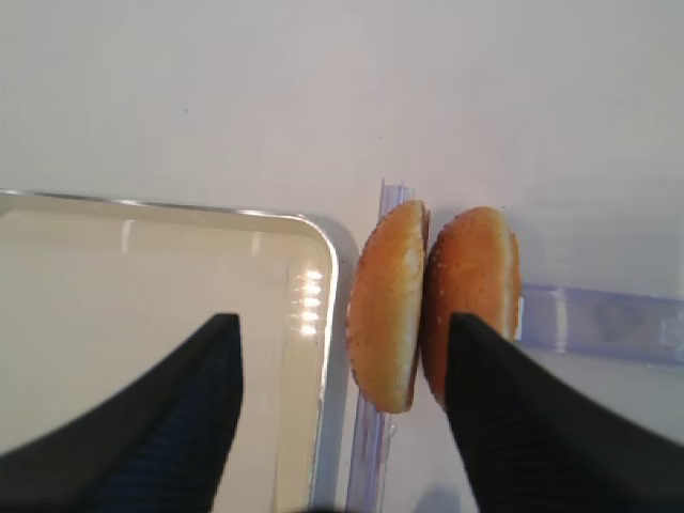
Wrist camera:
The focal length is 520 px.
From the camera, how far is point 342,333?
[A] 2.5 inches
[B] 25.8 inches
[C] 5.5 inches
[D] 11.9 inches
Answer:
D
Which one is closer up, point 67,130 or point 290,222?
[A] point 290,222
[B] point 67,130
Answer:
A
Can you tell me whether point 199,204 or point 657,236 is closer to the camera?
[A] point 657,236
[B] point 199,204
Answer:
A
